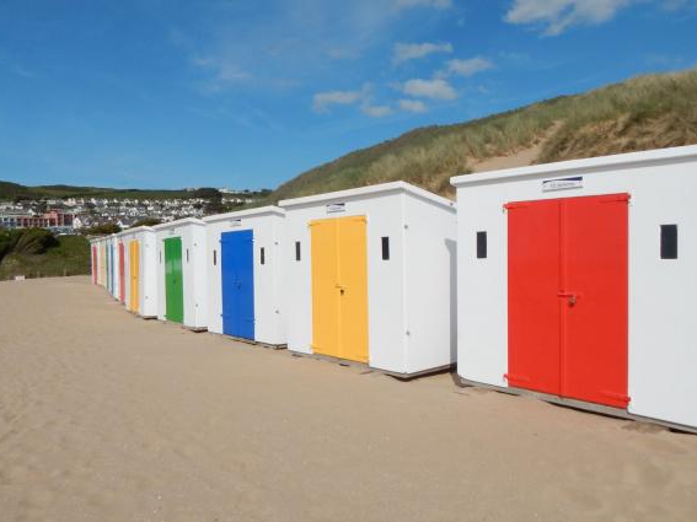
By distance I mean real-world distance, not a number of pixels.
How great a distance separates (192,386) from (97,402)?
1.12 meters

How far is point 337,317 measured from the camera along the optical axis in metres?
7.94

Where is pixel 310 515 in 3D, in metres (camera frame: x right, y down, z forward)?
(-0.24, 1.59, 3.53)

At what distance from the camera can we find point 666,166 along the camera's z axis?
4777mm

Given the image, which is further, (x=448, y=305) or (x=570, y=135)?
(x=570, y=135)

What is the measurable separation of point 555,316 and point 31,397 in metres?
6.03

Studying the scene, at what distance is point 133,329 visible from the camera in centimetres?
1283

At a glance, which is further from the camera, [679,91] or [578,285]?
[679,91]

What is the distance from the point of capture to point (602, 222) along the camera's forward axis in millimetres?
5194

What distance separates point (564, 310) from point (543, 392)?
87cm

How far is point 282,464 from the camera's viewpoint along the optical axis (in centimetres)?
433

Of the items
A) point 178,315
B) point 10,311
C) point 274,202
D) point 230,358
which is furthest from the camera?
point 274,202

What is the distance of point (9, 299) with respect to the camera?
21.7m

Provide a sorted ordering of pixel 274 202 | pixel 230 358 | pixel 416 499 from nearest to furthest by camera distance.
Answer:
1. pixel 416 499
2. pixel 230 358
3. pixel 274 202

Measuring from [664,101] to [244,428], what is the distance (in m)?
13.3

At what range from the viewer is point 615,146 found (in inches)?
533

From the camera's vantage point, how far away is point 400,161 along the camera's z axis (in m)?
21.1

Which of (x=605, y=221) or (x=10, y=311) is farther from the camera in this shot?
(x=10, y=311)

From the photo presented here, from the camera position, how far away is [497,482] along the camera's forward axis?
393cm

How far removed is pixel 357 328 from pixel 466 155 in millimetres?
12649

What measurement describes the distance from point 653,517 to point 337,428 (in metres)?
2.62

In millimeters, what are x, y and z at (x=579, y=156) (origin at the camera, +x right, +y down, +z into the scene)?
(5714, -2587, 14201)

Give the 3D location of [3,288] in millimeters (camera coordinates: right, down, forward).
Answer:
(-17693, 1384, 28573)
